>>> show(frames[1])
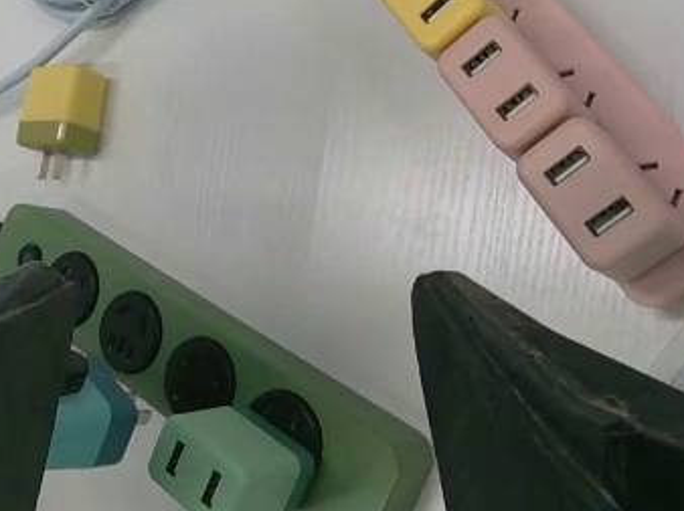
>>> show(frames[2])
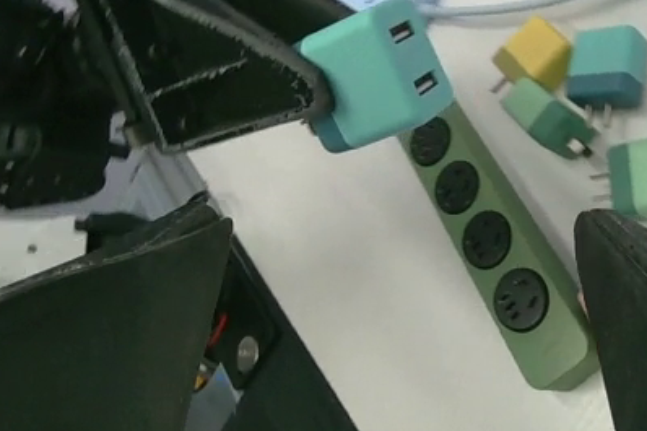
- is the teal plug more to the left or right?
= right
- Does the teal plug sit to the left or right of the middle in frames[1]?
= left
